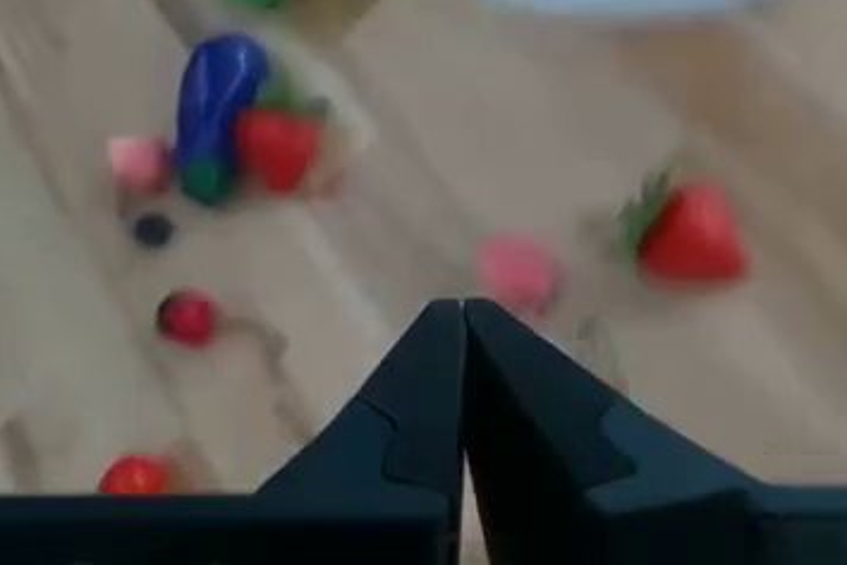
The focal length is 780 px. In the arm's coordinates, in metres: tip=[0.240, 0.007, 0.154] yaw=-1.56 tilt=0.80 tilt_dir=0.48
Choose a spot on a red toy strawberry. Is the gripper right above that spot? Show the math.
Red toy strawberry: pixel (680, 223)
Spot straight below the gripper: (642, 412)
Offset right in the image ≈ 0.021 m
Offset up in the image ≈ 0.053 m
Image right, in the arm's axes = (cos(yaw), sin(yaw)) = (cos(-1.56), sin(-1.56)) = (0.011, -1.000)
Image up, in the arm's axes = (-sin(yaw), cos(yaw)) = (1.000, 0.011)
Move = offset right * image right + offset up * image up = 0.021 * (0.011, -1.000) + 0.053 * (1.000, 0.011) = (0.053, -0.020) m
Goal = tip + move = (0.240, 0.007) + (0.053, -0.020) = (0.293, -0.013) m
Length of the move = sqrt(0.053^2 + (-0.020)^2) = 0.057 m
Lined up (within 0.02 m)? 0.057 >= 0.02, so no
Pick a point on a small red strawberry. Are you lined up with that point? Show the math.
Small red strawberry: pixel (185, 312)
Spot straight below the gripper: (642, 412)
Offset right in the image ≈ -0.171 m
Offset up in the image ≈ 0.042 m
Image right, in the arm's axes = (cos(yaw), sin(yaw)) = (cos(-1.56), sin(-1.56)) = (0.011, -1.000)
Image up, in the arm's axes = (-sin(yaw), cos(yaw)) = (1.000, 0.011)
Move = offset right * image right + offset up * image up = -0.171 * (0.011, -1.000) + 0.042 * (1.000, 0.011) = (0.040, 0.171) m
Goal = tip + move = (0.240, 0.007) + (0.040, 0.171) = (0.280, 0.178) m
Length of the move = sqrt(0.040^2 + 0.171^2) = 0.176 m
Lined up (within 0.02 m)? 0.176 >= 0.02, so no
